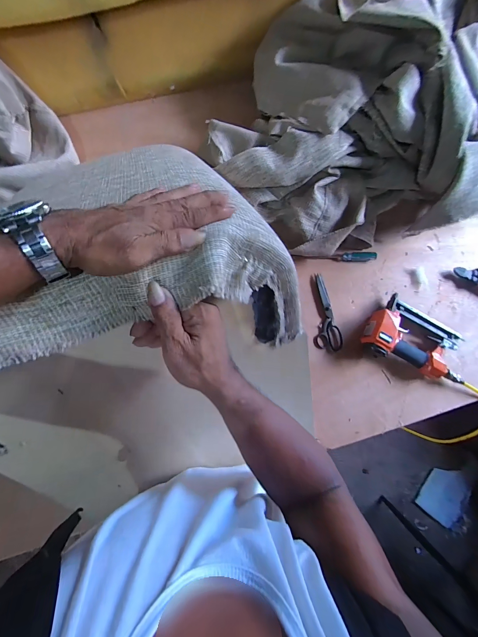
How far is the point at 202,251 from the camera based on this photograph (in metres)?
0.28

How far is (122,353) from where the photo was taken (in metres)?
0.36

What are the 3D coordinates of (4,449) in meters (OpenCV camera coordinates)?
(-0.312, 0.174, 0.370)

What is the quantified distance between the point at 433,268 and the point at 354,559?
0.69 metres

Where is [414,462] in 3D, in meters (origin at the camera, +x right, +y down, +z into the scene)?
(0.806, 0.660, 1.279)

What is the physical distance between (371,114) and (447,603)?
1796 mm

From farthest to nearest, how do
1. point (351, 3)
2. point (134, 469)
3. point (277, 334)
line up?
point (351, 3)
point (134, 469)
point (277, 334)

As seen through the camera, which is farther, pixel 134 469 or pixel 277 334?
pixel 134 469

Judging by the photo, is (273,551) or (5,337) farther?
(5,337)

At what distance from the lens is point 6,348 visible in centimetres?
27.4

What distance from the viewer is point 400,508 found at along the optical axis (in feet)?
4.09

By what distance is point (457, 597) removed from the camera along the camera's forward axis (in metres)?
1.14

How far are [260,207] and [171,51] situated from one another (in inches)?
16.75

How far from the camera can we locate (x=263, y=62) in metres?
0.63

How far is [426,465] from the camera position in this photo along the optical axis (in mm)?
1267

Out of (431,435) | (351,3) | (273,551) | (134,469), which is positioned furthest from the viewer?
(431,435)

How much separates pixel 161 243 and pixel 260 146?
514mm

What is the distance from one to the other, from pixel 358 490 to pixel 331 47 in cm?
158.4

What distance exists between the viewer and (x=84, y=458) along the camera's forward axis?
44.3cm

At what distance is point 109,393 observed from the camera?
39.0 centimetres

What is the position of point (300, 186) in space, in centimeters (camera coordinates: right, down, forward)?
(14.4, -31.1, 65.1)

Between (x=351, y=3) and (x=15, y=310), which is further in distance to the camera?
(x=351, y=3)

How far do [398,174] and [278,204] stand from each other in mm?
280
